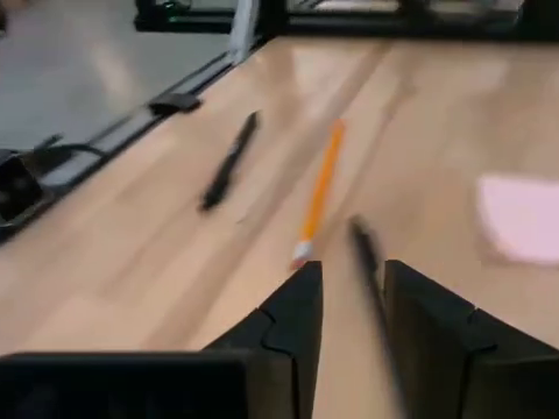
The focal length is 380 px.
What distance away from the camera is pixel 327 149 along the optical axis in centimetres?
32.8

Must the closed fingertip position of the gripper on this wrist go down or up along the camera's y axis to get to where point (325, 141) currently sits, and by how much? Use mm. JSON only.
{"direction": "up", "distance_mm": 81}

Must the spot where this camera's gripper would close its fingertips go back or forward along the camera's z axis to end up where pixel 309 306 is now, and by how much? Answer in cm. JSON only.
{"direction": "back", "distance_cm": 3.3}

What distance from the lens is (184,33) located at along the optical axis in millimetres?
653

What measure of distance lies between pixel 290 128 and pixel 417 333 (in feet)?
1.013

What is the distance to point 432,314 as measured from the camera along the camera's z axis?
69mm

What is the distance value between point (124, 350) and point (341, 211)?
159 mm

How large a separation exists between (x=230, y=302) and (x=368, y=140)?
19.1 cm

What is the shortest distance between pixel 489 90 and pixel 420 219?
0.696 ft

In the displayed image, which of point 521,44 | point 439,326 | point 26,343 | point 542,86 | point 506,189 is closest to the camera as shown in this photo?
point 439,326

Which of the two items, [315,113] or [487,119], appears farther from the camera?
[315,113]

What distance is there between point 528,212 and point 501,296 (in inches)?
2.89

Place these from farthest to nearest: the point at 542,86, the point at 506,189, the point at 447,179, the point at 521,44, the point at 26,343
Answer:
the point at 521,44, the point at 542,86, the point at 447,179, the point at 506,189, the point at 26,343

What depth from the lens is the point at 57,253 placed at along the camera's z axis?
282 mm

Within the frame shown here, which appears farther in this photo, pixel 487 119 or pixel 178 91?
pixel 178 91

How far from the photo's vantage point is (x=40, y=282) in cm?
26.3

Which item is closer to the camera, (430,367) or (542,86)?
(430,367)

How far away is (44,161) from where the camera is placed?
0.318m

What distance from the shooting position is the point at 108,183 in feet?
1.120

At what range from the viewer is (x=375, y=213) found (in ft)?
0.850

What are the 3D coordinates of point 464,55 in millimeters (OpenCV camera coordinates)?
(226, -189, 438)

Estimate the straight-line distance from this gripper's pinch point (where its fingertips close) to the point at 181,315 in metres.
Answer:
0.145

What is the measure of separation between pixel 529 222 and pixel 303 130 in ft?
0.683

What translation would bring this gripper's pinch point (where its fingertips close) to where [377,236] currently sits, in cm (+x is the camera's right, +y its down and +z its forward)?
(4.4, -0.1, 13.5)

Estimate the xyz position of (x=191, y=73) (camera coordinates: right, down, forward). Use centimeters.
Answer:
(-11.5, -18.0, 51.1)

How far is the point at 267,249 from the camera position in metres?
0.251

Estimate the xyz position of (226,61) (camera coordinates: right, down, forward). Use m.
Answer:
(-0.071, -0.203, 0.523)
